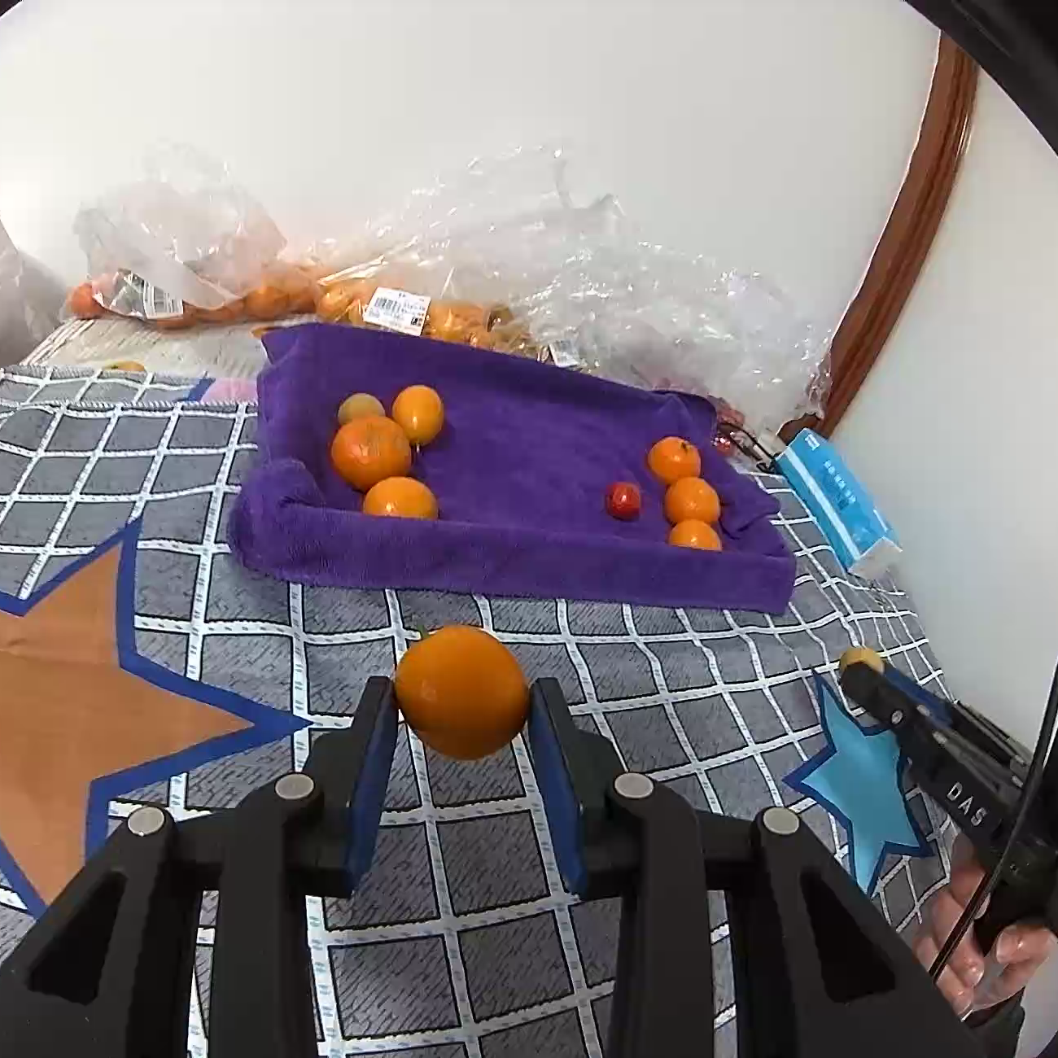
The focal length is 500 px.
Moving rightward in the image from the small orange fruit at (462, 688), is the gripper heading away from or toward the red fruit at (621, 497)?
toward
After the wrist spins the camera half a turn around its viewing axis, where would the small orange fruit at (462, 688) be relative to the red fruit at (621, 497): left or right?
right
